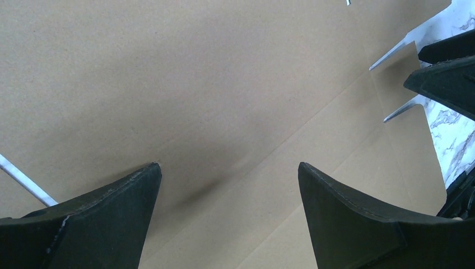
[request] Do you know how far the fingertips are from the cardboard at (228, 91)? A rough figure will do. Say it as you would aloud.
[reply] Five centimetres
